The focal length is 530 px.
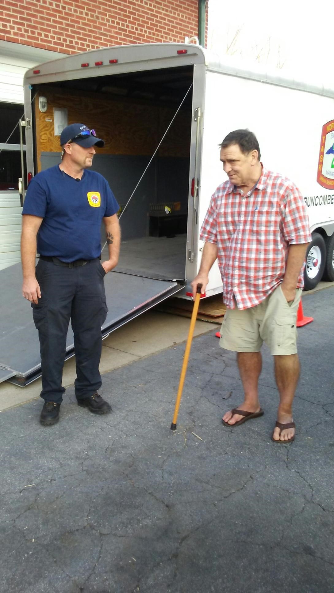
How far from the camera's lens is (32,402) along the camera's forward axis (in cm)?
433

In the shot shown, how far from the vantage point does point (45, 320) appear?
150 inches

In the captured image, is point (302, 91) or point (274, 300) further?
point (302, 91)

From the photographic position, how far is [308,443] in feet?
12.2

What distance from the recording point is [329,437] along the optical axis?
12.5 feet

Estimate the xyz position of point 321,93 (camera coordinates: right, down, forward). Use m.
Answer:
(2.14, -2.82, 7.41)

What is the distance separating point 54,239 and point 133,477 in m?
1.67

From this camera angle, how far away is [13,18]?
7562 millimetres

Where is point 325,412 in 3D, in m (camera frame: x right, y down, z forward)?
(1.24, 0.91, 4.19)

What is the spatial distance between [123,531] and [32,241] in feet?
6.33

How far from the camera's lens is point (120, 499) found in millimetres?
3068

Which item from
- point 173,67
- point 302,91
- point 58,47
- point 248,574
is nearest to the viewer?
point 248,574

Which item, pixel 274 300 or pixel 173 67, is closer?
pixel 274 300

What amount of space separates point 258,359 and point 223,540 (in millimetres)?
1416

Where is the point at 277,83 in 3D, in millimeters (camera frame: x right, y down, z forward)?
(1320, -2554, 6414)

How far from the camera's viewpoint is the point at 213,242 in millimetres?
3801

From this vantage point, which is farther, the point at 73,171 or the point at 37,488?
the point at 73,171

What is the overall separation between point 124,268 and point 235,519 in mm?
4143

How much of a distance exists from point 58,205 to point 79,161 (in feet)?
1.13

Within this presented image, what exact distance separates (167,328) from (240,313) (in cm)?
268

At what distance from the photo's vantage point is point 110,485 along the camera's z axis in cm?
320

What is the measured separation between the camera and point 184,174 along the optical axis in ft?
33.7

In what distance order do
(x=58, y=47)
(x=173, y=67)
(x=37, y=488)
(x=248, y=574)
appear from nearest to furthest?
(x=248, y=574), (x=37, y=488), (x=173, y=67), (x=58, y=47)
